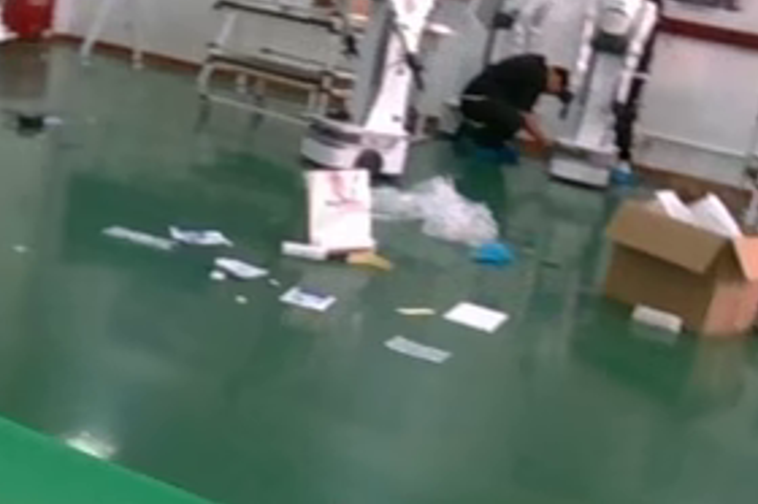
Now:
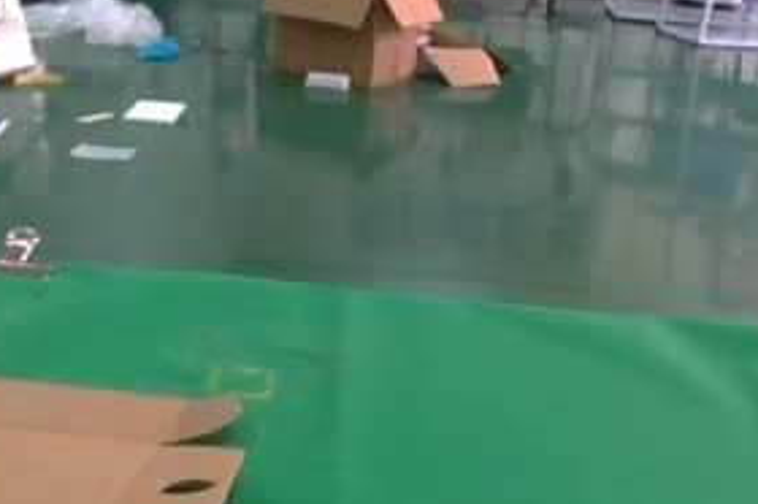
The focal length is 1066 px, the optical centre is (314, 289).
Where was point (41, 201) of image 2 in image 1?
[345, 380]
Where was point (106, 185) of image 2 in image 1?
[413, 381]
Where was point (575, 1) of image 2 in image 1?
out of view
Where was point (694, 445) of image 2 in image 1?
out of view
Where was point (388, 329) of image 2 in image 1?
out of view
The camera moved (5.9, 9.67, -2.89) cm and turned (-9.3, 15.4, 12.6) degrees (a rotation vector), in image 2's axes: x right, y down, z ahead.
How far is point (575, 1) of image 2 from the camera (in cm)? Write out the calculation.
Match in image 1: out of view, so can't triangulate
Depth ~ 623.3 cm
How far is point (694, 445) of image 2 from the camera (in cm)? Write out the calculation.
Match in image 1: out of view, so can't triangulate
Depth ~ 60.1 cm
